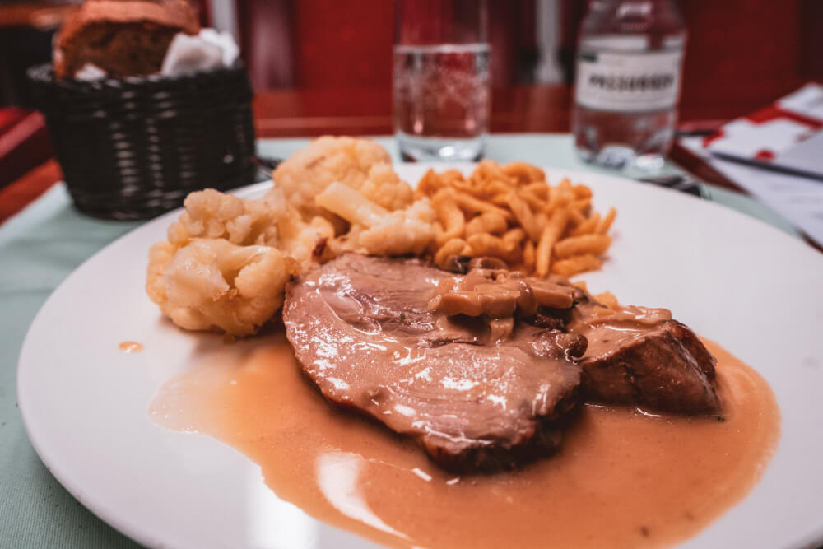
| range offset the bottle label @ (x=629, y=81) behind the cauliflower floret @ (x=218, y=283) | 184 millimetres |
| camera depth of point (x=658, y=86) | 532 millimetres |
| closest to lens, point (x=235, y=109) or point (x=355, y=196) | point (x=355, y=196) |
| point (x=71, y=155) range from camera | 469 millimetres |
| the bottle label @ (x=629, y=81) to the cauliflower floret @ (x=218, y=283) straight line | 308 millimetres |
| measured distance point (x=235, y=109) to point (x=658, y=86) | 260 millimetres |
